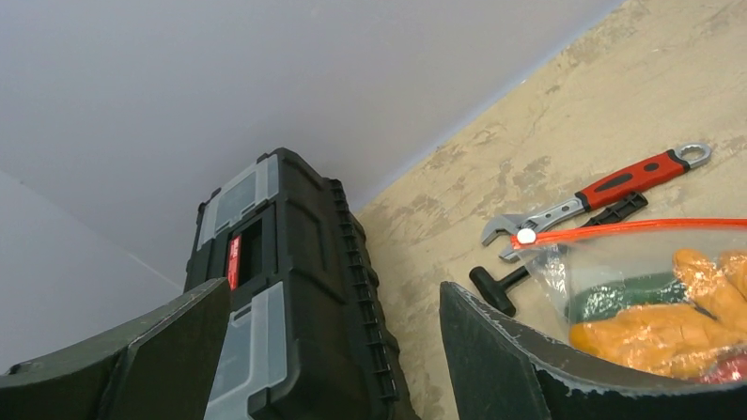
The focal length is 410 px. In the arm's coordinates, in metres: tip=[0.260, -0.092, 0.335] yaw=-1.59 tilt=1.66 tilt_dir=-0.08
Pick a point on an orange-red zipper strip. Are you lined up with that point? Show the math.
Orange-red zipper strip: pixel (629, 227)
Going straight down, the gripper lands: below the picture
Error right in the picture ≈ 0.133 m
Error up in the picture ≈ 0.150 m
Picture right, in the arm's axes = (cos(yaw), sin(yaw)) = (cos(-1.59), sin(-1.59)) = (-0.019, -1.000)
Picture up, in the arm's axes = (-sin(yaw), cos(yaw)) = (1.000, -0.019)
Move = error right * picture right + error up * picture up = 0.133 * (-0.019, -1.000) + 0.150 * (1.000, -0.019) = (0.147, -0.136) m
New position = tip + move = (0.260, -0.092) + (0.147, -0.136) = (0.407, -0.228) m
Distance to move = sqrt(0.147^2 + (-0.136)^2) = 0.200 m
Lined up (within 0.02 m)? 0.200 >= 0.02, so no
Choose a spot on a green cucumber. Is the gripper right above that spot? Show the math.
Green cucumber: pixel (596, 303)
Going straight down, the gripper lands: below the picture
Error right in the picture ≈ 0.082 m
Error up in the picture ≈ 0.082 m
Picture right, in the arm's axes = (cos(yaw), sin(yaw)) = (cos(-1.59), sin(-1.59)) = (-0.019, -1.000)
Picture up, in the arm's axes = (-sin(yaw), cos(yaw)) = (1.000, -0.019)
Move = error right * picture right + error up * picture up = 0.082 * (-0.019, -1.000) + 0.082 * (1.000, -0.019) = (0.080, -0.084) m
New position = tip + move = (0.260, -0.092) + (0.080, -0.084) = (0.340, -0.176) m
Distance to move = sqrt(0.080^2 + (-0.084)^2) = 0.116 m
Lined up (within 0.02 m)? 0.116 >= 0.02, so no
